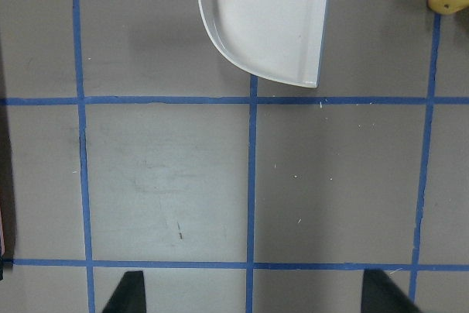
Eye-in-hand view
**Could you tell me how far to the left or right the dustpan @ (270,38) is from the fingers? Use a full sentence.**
To line the gripper up with the dustpan @ (270,38), it needs to move 3.7 centimeters right.

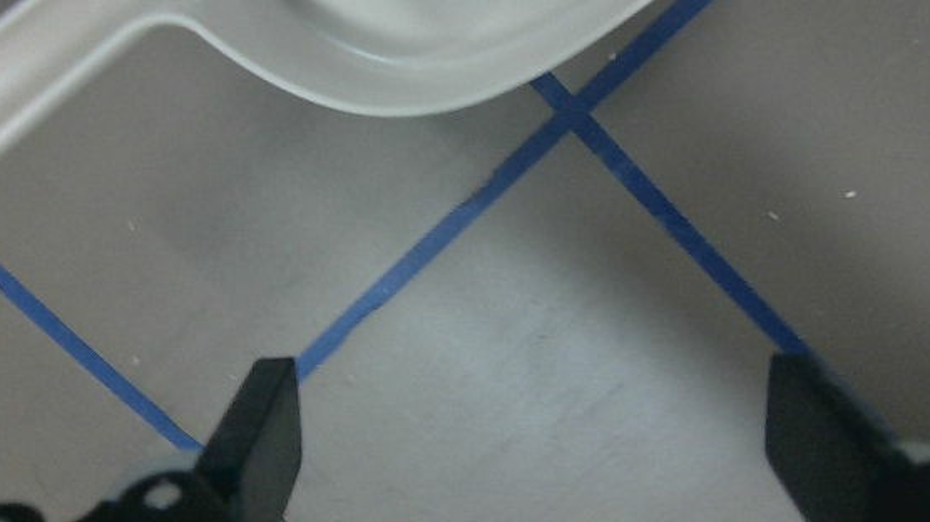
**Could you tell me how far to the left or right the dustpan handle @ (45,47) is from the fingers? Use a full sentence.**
To line the gripper up with the dustpan handle @ (45,47), it needs to move 16.3 centimeters left.

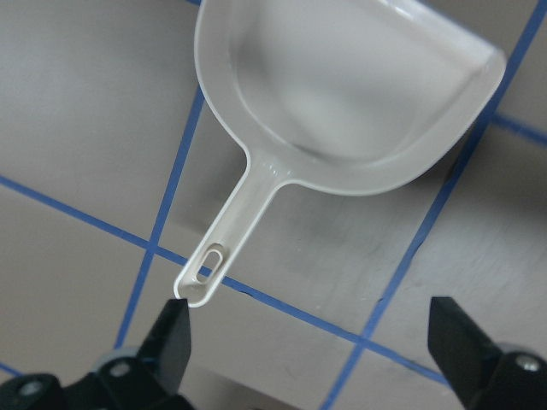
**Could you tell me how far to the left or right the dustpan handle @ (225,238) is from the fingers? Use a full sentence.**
To line the gripper up with the dustpan handle @ (225,238), it needs to move 6.3 centimeters left.

